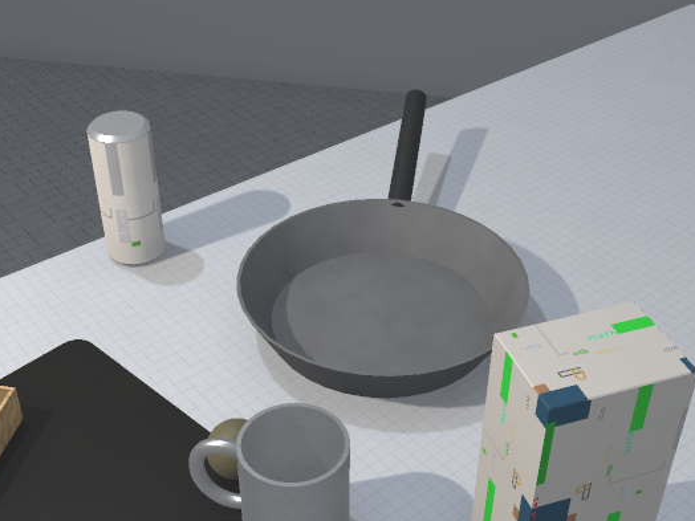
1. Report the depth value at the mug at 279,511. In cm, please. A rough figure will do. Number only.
61
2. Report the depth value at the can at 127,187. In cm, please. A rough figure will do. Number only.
86
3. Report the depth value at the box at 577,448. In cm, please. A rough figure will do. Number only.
55
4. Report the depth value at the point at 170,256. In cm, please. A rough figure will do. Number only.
93
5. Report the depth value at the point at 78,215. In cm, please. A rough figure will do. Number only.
245
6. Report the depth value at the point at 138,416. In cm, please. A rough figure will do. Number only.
76
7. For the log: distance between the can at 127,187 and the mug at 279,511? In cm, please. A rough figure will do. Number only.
36
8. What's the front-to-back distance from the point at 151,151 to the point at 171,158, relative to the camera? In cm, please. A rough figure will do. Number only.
181
